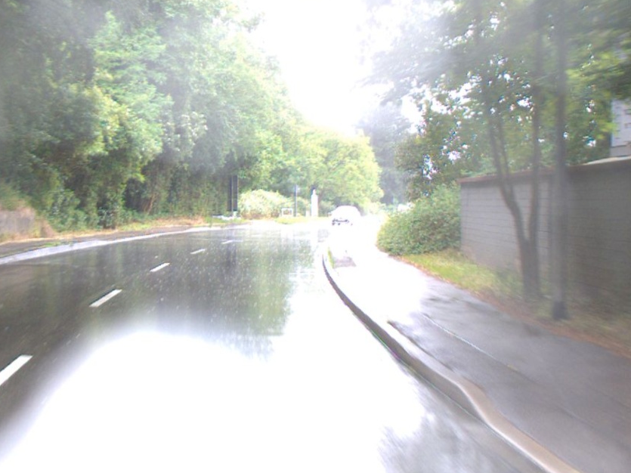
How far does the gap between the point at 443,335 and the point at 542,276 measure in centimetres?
486

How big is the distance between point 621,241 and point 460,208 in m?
14.4

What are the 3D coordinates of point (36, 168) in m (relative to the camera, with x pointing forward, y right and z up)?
(42.13, -9.78, 2.26)

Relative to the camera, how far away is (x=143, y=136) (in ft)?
168

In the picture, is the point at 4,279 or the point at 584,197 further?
the point at 4,279

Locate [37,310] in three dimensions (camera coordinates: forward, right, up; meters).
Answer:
(42.38, -9.78, -2.48)

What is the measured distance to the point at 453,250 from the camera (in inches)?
1147

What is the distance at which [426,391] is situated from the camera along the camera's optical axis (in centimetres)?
1074

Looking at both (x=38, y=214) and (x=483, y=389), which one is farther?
(x=38, y=214)

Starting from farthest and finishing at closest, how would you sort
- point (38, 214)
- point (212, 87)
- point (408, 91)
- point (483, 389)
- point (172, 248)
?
point (172, 248) > point (212, 87) > point (38, 214) > point (408, 91) > point (483, 389)

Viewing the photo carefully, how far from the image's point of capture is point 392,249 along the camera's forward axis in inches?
1264

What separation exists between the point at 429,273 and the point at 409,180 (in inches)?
700

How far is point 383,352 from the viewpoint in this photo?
1312cm

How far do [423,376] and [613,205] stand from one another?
19.7 ft

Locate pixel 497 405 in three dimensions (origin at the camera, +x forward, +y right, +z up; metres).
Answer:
(9.35, 1.35, -1.20)

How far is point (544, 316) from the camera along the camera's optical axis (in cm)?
1533

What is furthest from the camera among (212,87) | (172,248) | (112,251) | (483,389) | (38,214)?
(172,248)

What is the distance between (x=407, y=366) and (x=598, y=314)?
3.89 meters

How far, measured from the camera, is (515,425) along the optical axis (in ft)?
28.7

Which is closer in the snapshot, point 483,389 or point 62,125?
point 483,389

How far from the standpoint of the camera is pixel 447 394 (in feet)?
34.5

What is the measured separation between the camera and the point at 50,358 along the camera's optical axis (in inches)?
456

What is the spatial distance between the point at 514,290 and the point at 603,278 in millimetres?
1581
